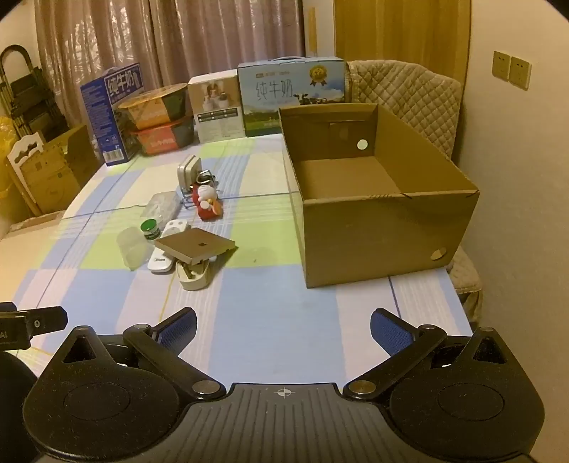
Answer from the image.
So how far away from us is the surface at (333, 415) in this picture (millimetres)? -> About 47 millimeters from the camera.
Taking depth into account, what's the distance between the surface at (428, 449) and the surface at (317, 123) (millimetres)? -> I'd say 549 millimeters.
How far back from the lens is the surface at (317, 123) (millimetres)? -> It's about 498 millimeters away.
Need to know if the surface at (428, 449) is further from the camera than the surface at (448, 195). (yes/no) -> No.
